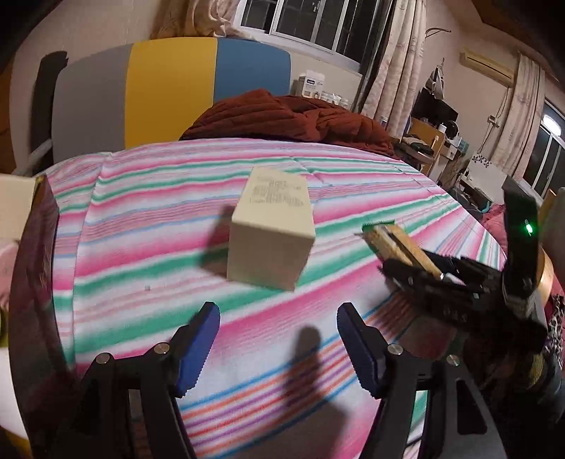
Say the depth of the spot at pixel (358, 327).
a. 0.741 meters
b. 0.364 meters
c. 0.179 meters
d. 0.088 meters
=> d
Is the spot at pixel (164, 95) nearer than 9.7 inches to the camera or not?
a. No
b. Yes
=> a
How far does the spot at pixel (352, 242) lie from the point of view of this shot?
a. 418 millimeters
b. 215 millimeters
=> b
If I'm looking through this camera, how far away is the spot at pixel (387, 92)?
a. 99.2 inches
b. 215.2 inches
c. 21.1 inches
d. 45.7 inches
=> d
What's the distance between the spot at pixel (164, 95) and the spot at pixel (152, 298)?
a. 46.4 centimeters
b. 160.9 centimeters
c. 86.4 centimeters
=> c
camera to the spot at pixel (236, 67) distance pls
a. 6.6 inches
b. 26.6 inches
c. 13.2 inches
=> b
